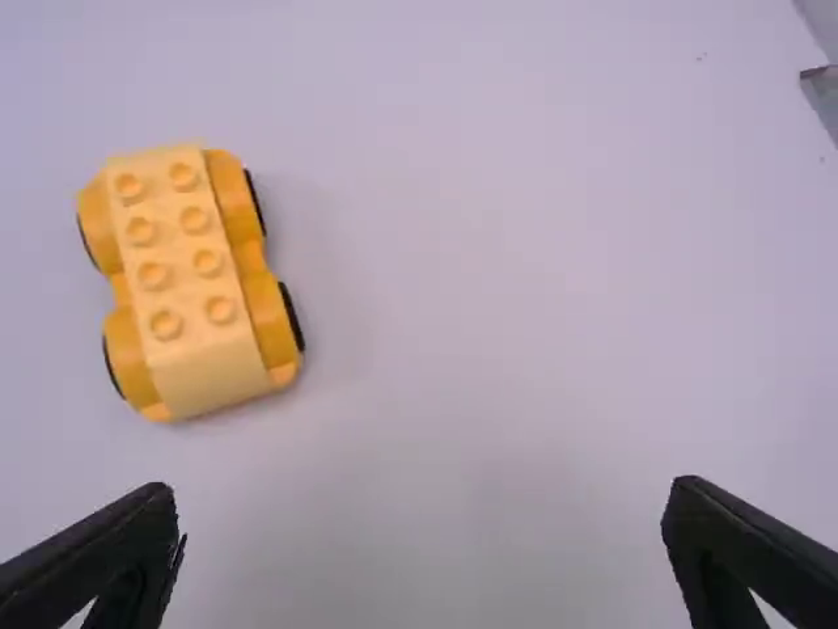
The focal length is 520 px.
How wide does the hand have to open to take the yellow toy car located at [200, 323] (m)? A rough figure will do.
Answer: 0.05 m
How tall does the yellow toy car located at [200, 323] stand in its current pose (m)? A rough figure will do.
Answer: 0.04 m
